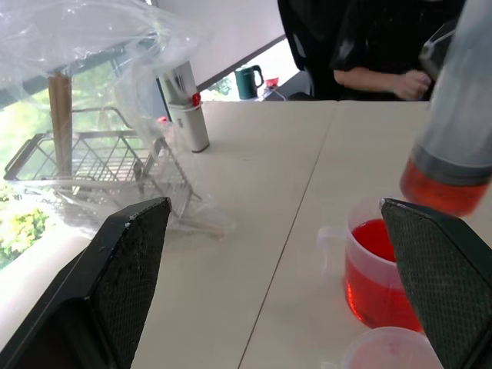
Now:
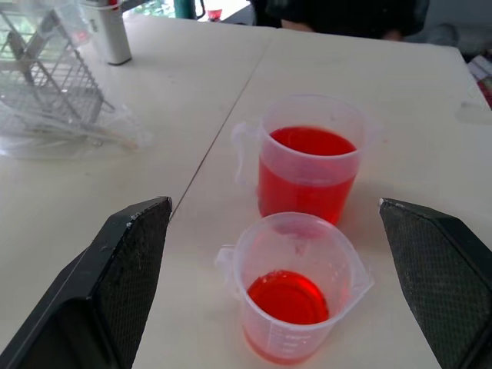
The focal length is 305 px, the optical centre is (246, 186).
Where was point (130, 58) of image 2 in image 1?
[208, 144]
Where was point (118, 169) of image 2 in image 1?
[208, 259]
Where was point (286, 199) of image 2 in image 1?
[377, 300]
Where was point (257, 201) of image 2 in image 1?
[343, 293]
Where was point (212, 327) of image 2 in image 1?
out of view
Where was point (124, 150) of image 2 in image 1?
[211, 238]
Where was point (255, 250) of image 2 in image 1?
[354, 360]
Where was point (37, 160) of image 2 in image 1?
hidden
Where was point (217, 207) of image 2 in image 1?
[304, 299]
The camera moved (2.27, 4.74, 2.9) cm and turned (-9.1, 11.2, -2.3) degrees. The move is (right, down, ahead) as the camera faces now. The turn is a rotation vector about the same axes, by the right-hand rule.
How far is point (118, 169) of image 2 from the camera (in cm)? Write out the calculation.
Match in image 1: (208, 259)
Lens distortion: small
With the camera's turn undone = (208, 259) rotated by (9.1, -11.2, 2.3) degrees = (145, 208)
Disparity in y = 208 - 169 = 39 px
Pixels from centre = 208 - 186 = 22 px
Depth = (focal length · move down - pixels from centre · move ahead) / disparity = (305 · 4.74 - 22 · 2.9) / 39 = (1445.7 - 63.8) / 39 = 1381.9 / 39 = 35.4 cm
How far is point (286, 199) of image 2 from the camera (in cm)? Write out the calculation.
Match in image 1: (377, 300)
Lens distortion: small
With the camera's turn undone = (377, 300) rotated by (9.1, -11.2, 2.3) degrees = (304, 246)
Disparity in y = 246 - 199 = 47 px
Pixels from centre = 246 - 186 = 60 px
Depth = (focal length · move down - pixels from centre · move ahead) / disparity = (305 · 4.74 - 60 · 2.9) / 47 = (1445.7 - 174) / 47 = 1271.7 / 47 = 27.1 cm
